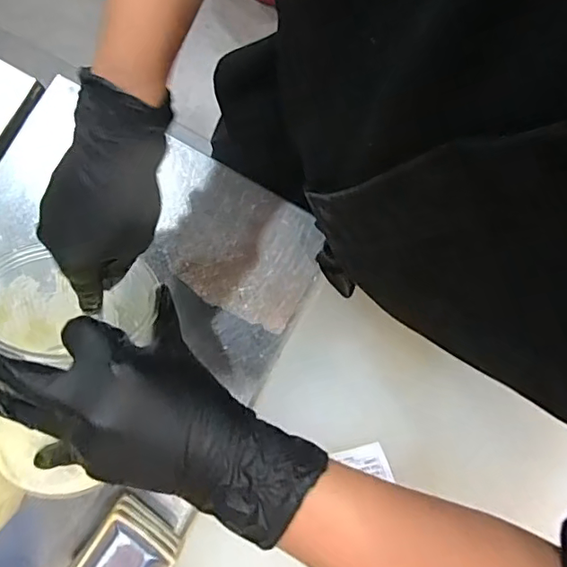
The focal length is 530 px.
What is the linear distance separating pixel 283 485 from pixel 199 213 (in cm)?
25.6

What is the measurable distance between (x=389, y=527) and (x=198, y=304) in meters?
0.243

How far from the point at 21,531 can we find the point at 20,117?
36.8 centimetres

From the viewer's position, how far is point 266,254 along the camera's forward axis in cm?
48.1

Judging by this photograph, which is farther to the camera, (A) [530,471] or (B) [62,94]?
(B) [62,94]

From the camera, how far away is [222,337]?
0.481 metres

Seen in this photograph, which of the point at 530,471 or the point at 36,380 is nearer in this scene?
the point at 36,380

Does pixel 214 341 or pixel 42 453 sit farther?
pixel 214 341

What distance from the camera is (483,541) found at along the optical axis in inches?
11.74

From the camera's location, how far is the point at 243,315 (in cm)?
48.2

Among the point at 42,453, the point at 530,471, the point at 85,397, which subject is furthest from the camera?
the point at 530,471

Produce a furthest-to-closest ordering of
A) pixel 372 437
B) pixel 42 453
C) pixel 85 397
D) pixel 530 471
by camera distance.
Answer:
pixel 372 437, pixel 530 471, pixel 42 453, pixel 85 397

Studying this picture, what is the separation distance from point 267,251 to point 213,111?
349mm

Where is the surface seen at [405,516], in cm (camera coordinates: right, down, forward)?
(5.9, 11.4, 30.2)

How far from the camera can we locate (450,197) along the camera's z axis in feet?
0.838

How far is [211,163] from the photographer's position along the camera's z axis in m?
0.472

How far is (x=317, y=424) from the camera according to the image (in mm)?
469

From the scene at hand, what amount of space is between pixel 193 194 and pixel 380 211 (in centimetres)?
22.7

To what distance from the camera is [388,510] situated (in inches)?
11.97

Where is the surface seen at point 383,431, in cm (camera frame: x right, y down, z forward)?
(7.5, 11.2, 45.7)

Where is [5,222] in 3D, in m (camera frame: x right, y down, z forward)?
(-0.259, -0.056, 0.460)

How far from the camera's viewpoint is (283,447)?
30.9 cm

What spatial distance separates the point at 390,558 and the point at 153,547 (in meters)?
0.218
